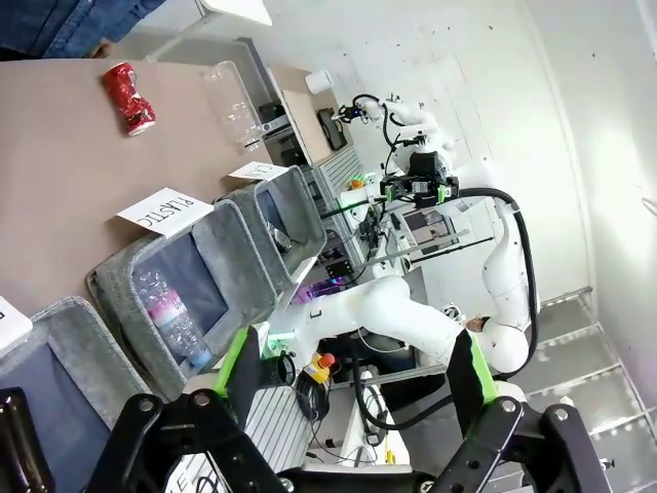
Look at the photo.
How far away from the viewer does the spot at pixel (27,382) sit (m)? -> About 0.301 metres.
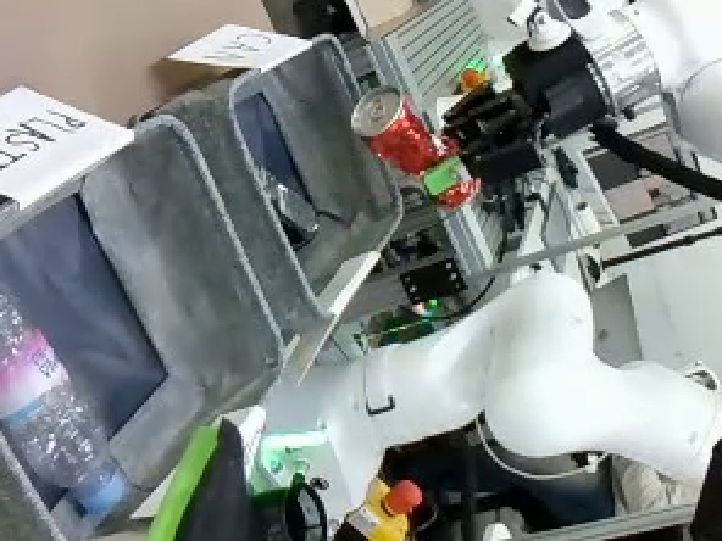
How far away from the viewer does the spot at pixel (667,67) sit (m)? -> About 0.723 metres.
